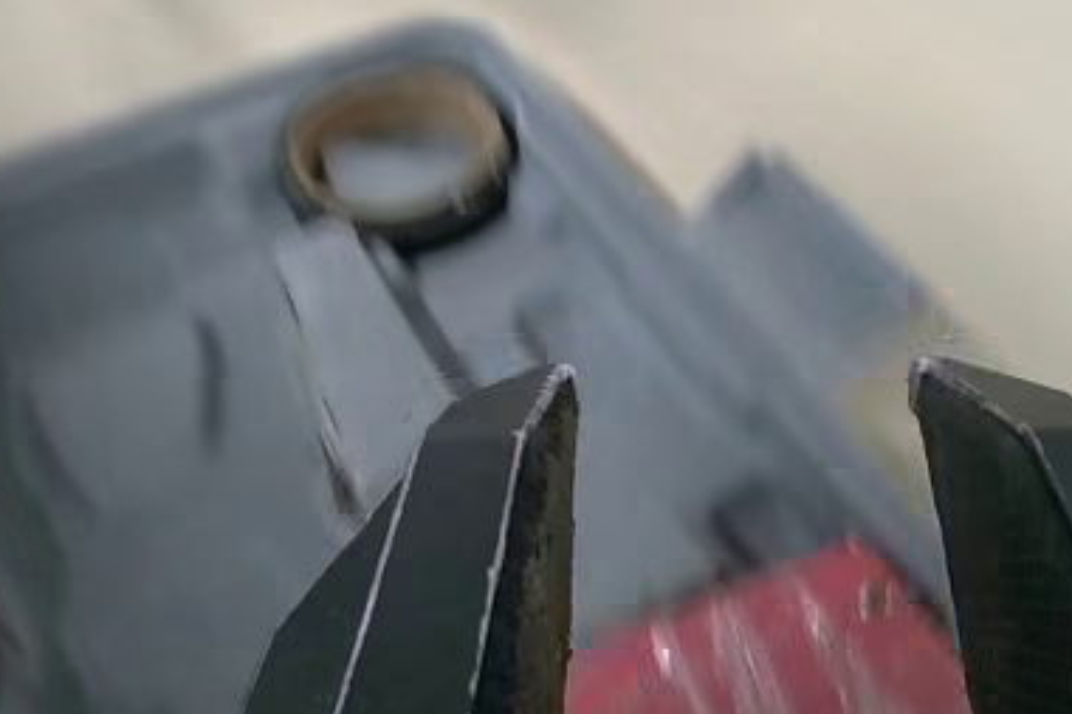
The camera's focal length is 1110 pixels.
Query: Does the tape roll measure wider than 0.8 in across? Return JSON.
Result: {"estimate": true}
